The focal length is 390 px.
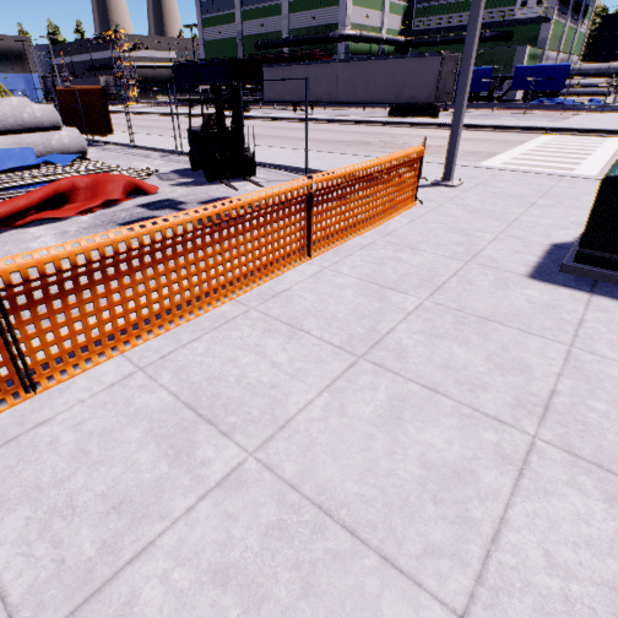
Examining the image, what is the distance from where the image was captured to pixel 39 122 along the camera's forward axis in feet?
38.0

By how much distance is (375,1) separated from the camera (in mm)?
43675

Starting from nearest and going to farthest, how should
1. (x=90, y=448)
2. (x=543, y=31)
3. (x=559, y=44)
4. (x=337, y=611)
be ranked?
(x=337, y=611) → (x=90, y=448) → (x=543, y=31) → (x=559, y=44)

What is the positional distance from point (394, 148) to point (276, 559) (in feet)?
50.5

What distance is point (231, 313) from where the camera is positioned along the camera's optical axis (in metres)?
3.83

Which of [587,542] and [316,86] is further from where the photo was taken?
[316,86]

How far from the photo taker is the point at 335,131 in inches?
811

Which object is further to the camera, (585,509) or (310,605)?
(585,509)

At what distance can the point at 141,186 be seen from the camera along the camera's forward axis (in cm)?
822

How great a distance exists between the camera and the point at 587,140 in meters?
16.5

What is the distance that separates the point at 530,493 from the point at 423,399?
799 millimetres

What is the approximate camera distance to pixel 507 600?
1.83m

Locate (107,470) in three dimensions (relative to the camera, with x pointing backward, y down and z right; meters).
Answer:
(-2.27, 0.94, -1.19)

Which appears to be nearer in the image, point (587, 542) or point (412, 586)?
point (412, 586)

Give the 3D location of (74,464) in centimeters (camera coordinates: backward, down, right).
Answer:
(-229, 92, -141)

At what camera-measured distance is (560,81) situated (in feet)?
107

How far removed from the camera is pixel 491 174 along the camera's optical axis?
31.1ft

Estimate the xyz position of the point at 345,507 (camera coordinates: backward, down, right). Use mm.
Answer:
(-2153, 1038, 180)

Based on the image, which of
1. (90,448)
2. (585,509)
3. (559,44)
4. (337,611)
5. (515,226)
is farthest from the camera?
(559,44)

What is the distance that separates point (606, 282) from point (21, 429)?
5614 millimetres

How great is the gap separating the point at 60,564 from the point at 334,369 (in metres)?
2.02

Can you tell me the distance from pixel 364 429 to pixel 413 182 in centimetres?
547

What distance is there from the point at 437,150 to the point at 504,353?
1325cm
